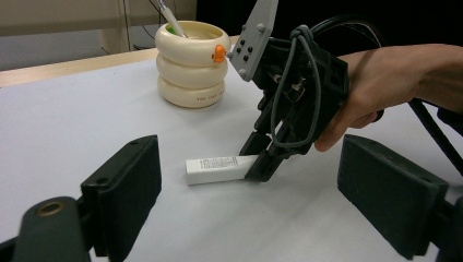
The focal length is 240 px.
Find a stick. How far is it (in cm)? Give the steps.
Location: (215, 168)
Edge pixels: (186, 172), (250, 167)
Size in the image = √((250 − 186)² + (172 − 167)²) = 64 px
True size ≈ 6.5 cm
Depth = focal length × true size ÷ size in the image = 240 × 6.5 ÷ 64 = 24.4 cm
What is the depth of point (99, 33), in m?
1.92
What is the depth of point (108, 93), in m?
0.35
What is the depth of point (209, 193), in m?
0.24
